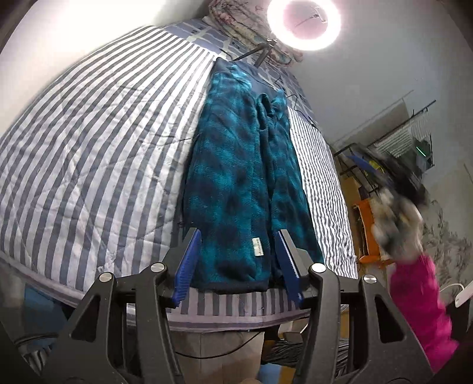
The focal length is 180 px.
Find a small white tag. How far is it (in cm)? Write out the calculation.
Pixel: (257, 243)
Opposite edges: (255, 237), (259, 256)
Size in the image = √((259 − 255)² + (256 − 237)²) = 19 px
Physical size ≈ 2.9 cm
Depth = focal length × physical size / size in the image = 180 × 2.9 / 19 = 27.5 cm
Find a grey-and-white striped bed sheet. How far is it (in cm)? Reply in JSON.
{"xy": [92, 162], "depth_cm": 19.0}
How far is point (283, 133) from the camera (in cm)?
49.1
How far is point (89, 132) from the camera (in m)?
0.197
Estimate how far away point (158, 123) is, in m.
0.284
